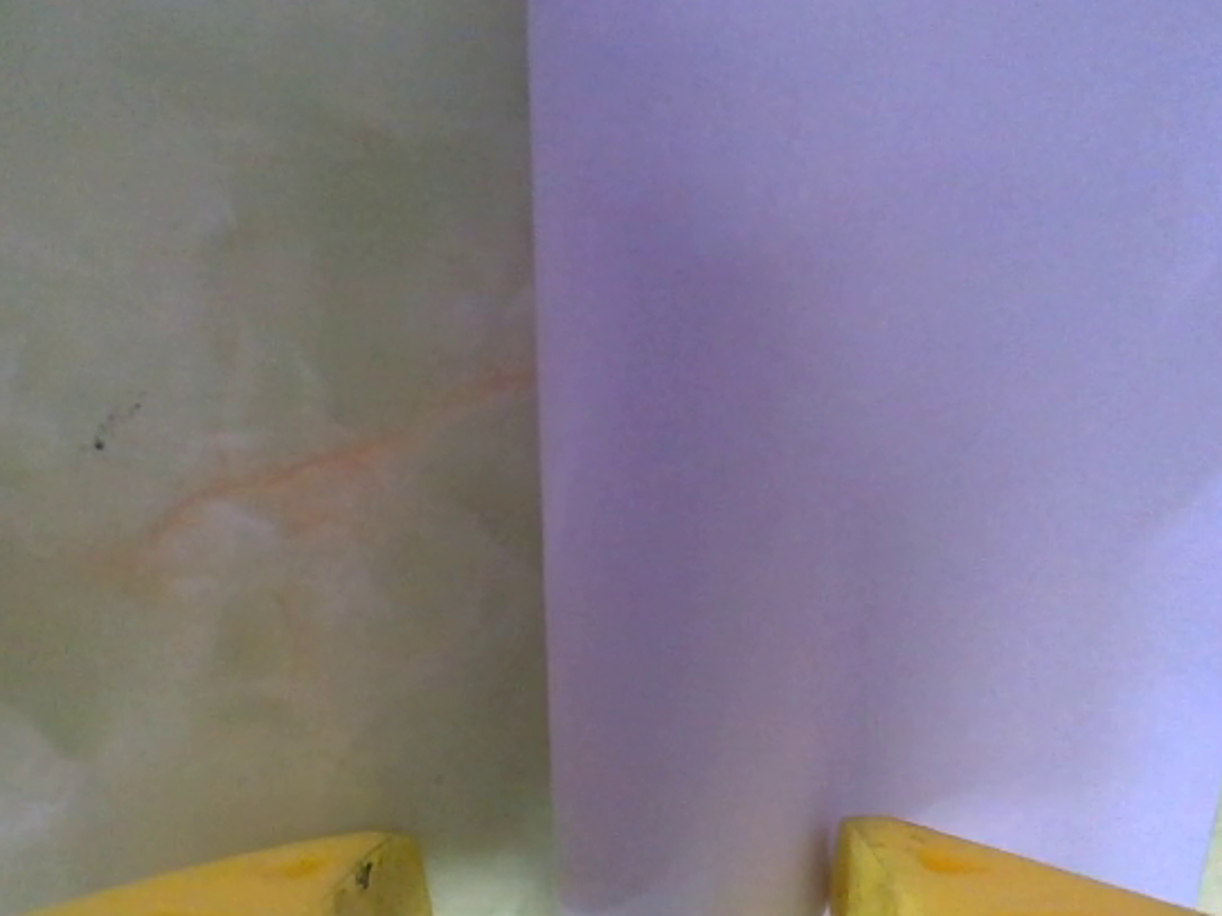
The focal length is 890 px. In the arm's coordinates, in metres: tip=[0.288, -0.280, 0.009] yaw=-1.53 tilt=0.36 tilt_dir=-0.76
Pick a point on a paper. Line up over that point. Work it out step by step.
Paper: pixel (896, 439)
Spot straight below the gripper: (613, 804)
Error right in the picture ≈ 0.029 m
Error up in the picture ≈ 0.039 m
Picture right, in the arm's axes = (cos(yaw), sin(yaw)) = (cos(-1.53), sin(-1.53)) = (0.041, -0.999)
Picture up, in the arm's axes = (-sin(yaw), cos(yaw)) = (0.999, 0.041)
Move = error right × picture right + error up × picture up = 0.029 × (0.041, -0.999) + 0.039 × (0.999, 0.041) = (0.040, -0.027) m
Goal = tip + move = (0.288, -0.280) + (0.040, -0.027) = (0.328, -0.307) m
Distance to move = √(0.040² + (-0.027)²) = 0.048 m
Lined up before the move (within 0.02 m)? 0.048 ≥ 0.02, so no
